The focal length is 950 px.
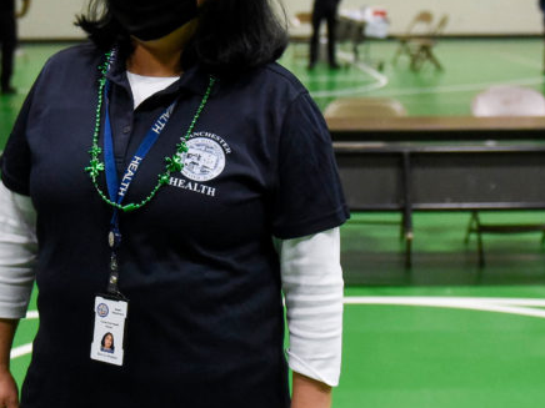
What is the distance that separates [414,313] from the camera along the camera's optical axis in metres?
4.68

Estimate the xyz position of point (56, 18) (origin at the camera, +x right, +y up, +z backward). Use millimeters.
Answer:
(-5257, 4547, -22727)

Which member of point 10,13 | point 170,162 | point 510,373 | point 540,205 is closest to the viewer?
point 170,162

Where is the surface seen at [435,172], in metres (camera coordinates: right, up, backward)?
(0.85, 0.17, -5.06)

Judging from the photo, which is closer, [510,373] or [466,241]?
[510,373]

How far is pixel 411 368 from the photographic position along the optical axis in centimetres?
403

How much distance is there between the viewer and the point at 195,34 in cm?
161

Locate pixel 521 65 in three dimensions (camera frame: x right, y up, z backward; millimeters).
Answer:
(4311, 2412, -16768)

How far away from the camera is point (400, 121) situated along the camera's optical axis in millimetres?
5672

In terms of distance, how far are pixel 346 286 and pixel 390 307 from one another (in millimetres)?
344

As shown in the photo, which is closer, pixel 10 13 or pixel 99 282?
pixel 99 282

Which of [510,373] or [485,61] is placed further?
[485,61]

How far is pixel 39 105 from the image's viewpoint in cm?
162

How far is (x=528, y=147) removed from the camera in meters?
5.03

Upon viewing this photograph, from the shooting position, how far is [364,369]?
158 inches

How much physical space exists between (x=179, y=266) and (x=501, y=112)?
517 centimetres

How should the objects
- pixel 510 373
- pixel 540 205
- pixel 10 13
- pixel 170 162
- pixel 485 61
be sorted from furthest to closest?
pixel 485 61 → pixel 10 13 → pixel 540 205 → pixel 510 373 → pixel 170 162

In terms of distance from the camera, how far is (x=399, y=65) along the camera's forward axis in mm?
16842

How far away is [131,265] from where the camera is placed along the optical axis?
4.91ft

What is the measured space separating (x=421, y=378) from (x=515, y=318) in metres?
0.90

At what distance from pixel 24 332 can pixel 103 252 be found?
3003 millimetres

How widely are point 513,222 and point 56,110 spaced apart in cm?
512

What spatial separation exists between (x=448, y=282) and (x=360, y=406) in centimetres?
165
